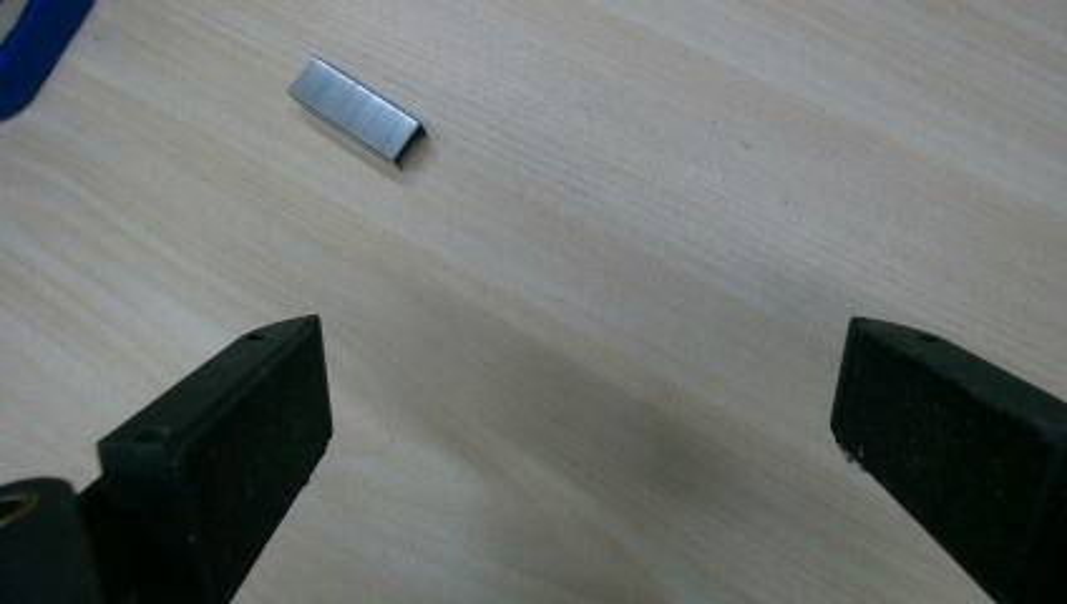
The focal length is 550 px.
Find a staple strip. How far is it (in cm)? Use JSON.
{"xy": [358, 111], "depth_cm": 14.1}
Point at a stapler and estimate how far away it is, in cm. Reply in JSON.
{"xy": [31, 49], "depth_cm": 15.1}
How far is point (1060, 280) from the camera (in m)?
0.13
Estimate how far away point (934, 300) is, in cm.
13.1
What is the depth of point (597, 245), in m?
0.14
